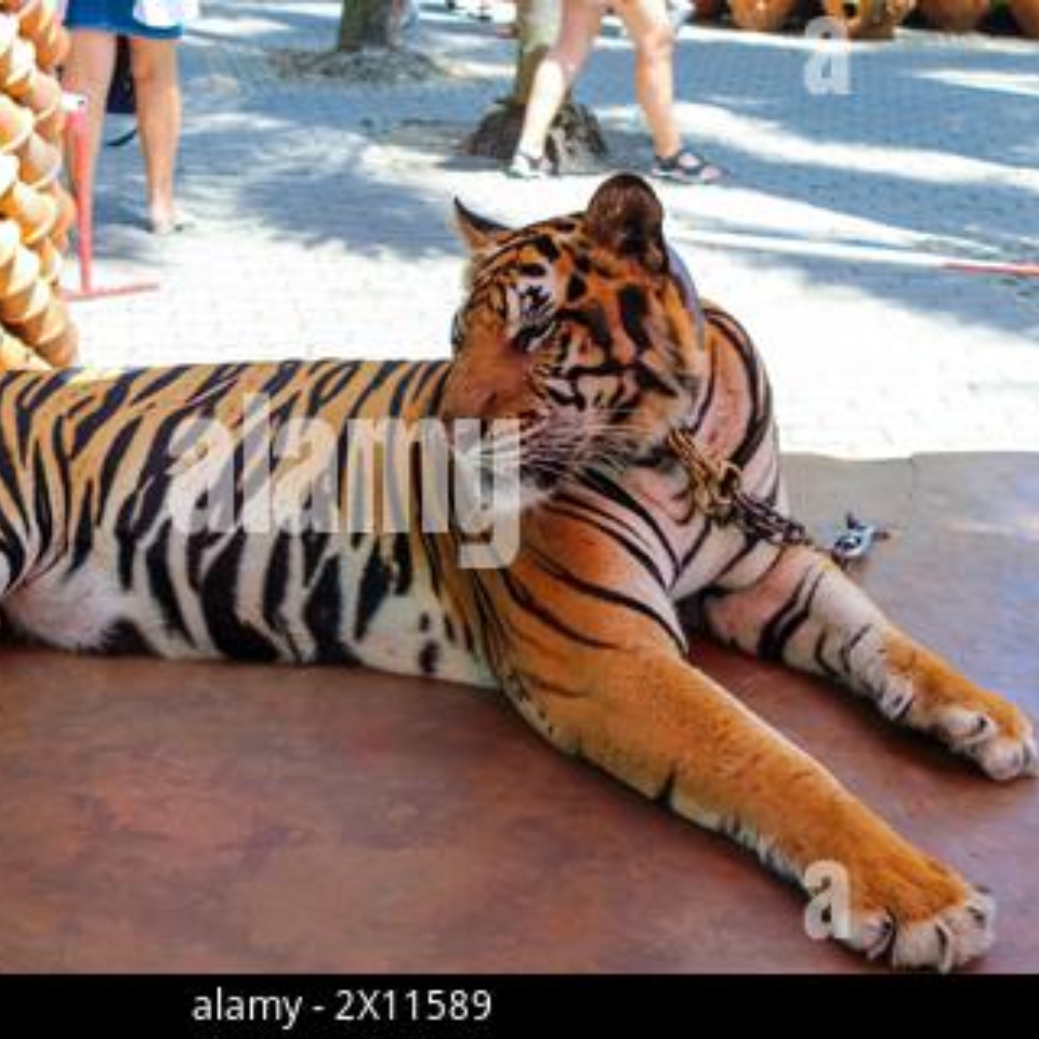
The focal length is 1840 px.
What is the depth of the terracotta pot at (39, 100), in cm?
485.5
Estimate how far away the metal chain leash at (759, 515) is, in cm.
313.1
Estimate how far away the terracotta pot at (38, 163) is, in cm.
482.8
